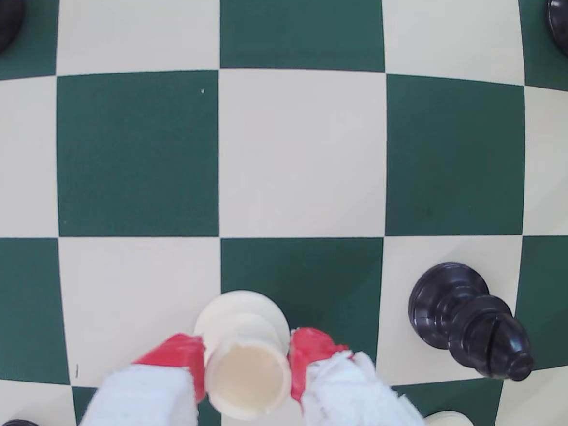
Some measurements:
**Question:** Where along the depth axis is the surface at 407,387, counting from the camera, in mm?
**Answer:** 142 mm

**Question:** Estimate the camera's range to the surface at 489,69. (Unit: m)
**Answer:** 0.133 m

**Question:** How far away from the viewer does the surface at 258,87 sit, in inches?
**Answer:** 5.1 in

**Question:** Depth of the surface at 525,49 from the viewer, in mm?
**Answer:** 133 mm

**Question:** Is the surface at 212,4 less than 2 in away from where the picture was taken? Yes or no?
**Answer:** No

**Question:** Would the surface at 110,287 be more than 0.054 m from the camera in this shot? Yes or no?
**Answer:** Yes

